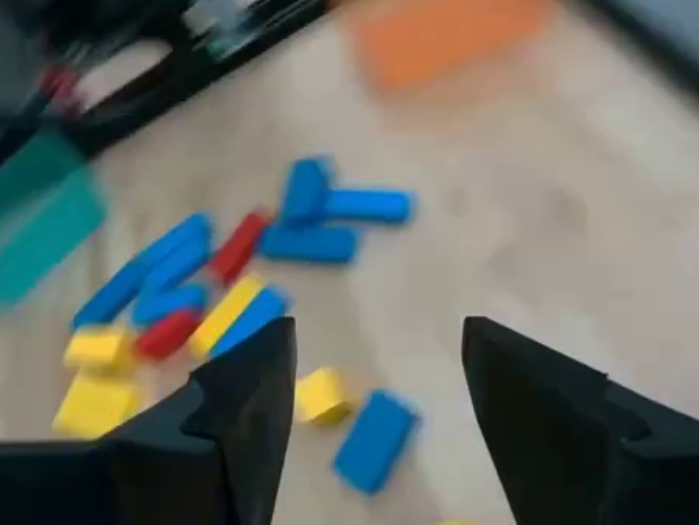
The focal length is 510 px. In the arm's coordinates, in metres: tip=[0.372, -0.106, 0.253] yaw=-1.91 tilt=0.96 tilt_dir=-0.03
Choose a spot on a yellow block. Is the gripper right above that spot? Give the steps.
Yellow block: at (221, 317)
Where the gripper would land: (516, 470)
Error right in the picture ≈ -0.220 m
Error up in the picture ≈ 0.130 m
Picture right, in the arm's axes = (cos(yaw), sin(yaw)) = (cos(-1.91), sin(-1.91)) = (-0.333, -0.943)
Picture up, in the arm's axes = (-sin(yaw), cos(yaw)) = (0.943, -0.333)
Move = error right · picture right + error up · picture up = -0.220 · (-0.333, -0.943) + 0.130 · (0.943, -0.333) = (0.196, 0.164) m
Goal = tip + move = (0.372, -0.106) + (0.196, 0.164) = (0.568, 0.058) m
Distance to move = √(0.196² + 0.164²) = 0.256 m
Lined up (within 0.02 m)? 0.256 ≥ 0.02, so no
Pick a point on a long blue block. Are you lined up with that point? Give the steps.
Long blue block: at (382, 206)
Where the gripper would land: (516, 470)
Error right in the picture ≈ -0.071 m
Error up in the picture ≈ 0.207 m
Picture right, in the arm's axes = (cos(yaw), sin(yaw)) = (cos(-1.91), sin(-1.91)) = (-0.333, -0.943)
Picture up, in the arm's axes = (-sin(yaw), cos(yaw)) = (0.943, -0.333)
Move = error right · picture right + error up · picture up = -0.071 · (-0.333, -0.943) + 0.207 · (0.943, -0.333) = (0.219, -0.002) m
Goal = tip + move = (0.372, -0.106) + (0.219, -0.002) = (0.591, -0.108) m
Distance to move = √(0.219² + (-0.002)²) = 0.219 m
Lined up (within 0.02 m)? 0.219 ≥ 0.02, so no
